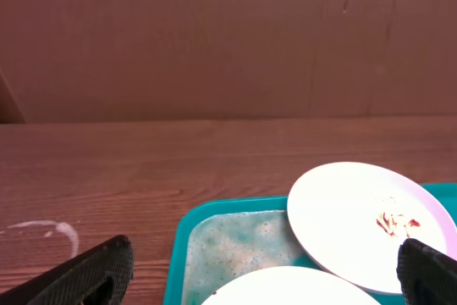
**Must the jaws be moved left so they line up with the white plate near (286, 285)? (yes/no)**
no

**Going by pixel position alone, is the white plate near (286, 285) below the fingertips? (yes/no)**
Yes.

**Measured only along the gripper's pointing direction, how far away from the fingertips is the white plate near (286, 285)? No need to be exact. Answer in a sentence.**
The along-axis distance from the fingertips to the white plate near (286, 285) works out to 3 in.

